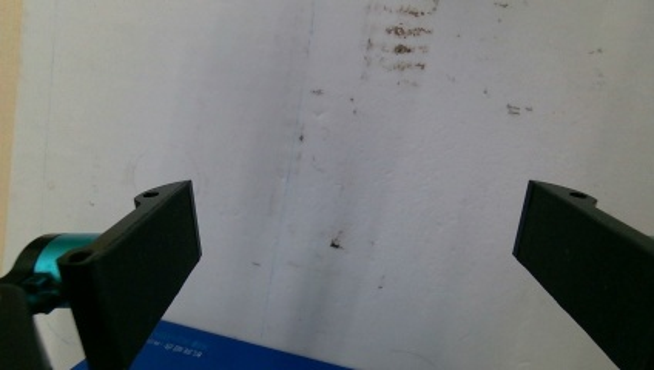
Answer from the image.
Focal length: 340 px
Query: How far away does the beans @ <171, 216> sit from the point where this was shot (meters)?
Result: Not in frame.
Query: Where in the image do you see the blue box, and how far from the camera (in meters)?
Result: <232, 353>, 0.229 meters
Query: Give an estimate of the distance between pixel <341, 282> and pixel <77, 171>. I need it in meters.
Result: 0.205 meters.
